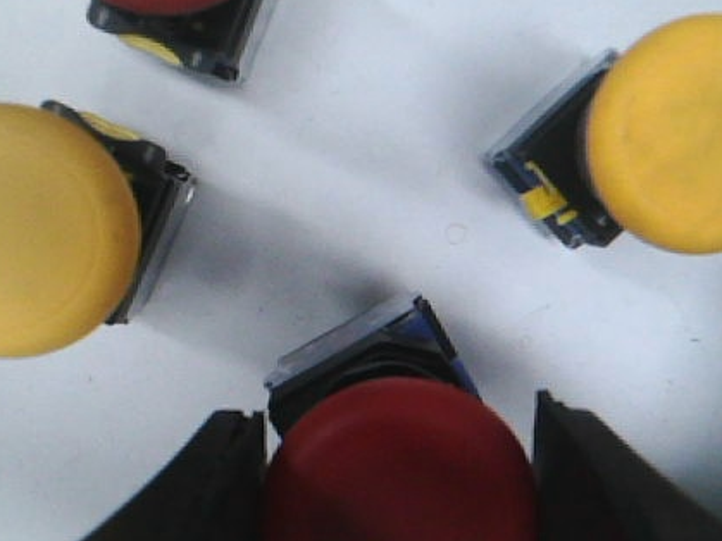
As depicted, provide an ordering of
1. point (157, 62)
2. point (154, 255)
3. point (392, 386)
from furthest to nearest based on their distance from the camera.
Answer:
point (157, 62) > point (154, 255) > point (392, 386)

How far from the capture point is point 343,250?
207 millimetres

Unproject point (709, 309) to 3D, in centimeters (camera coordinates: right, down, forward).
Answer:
(8.9, 1.0, 21.4)

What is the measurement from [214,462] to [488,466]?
37mm

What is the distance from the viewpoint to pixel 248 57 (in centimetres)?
18.8

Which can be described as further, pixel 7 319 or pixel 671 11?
pixel 671 11

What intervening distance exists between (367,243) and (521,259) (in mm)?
39

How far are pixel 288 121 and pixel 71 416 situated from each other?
0.288ft

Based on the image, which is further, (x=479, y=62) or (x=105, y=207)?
(x=479, y=62)

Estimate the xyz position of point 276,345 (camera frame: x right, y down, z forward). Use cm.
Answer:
(-2.1, 1.8, 20.8)

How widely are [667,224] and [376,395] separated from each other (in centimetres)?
5.7

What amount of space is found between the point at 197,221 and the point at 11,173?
7.9cm

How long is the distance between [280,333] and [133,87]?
2.66 inches

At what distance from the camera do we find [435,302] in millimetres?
210

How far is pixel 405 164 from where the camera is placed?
206 mm

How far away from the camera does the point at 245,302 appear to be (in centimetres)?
20.7

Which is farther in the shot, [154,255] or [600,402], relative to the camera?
[600,402]

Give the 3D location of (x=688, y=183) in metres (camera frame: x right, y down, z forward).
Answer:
(0.053, -0.014, 0.134)

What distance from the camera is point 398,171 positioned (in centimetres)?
20.6

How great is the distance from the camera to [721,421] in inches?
8.51

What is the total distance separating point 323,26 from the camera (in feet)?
0.66

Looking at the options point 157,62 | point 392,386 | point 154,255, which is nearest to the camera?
point 392,386

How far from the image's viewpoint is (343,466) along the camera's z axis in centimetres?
11.4
